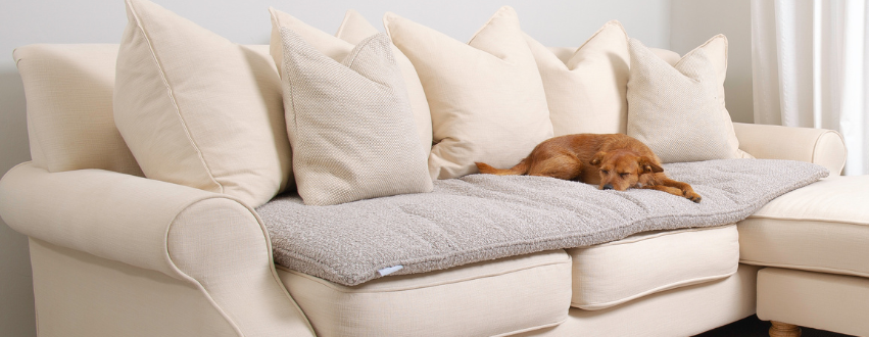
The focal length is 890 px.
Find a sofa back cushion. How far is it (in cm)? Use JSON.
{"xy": [477, 93], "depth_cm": 274.6}
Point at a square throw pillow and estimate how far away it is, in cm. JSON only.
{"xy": [350, 124], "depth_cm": 224.2}
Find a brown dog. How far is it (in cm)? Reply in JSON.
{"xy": [597, 164], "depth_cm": 257.6}
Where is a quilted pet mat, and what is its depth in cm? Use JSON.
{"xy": [510, 217], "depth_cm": 203.5}
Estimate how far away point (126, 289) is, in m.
1.963
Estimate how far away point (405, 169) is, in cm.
231.0
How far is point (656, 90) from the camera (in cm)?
306.6
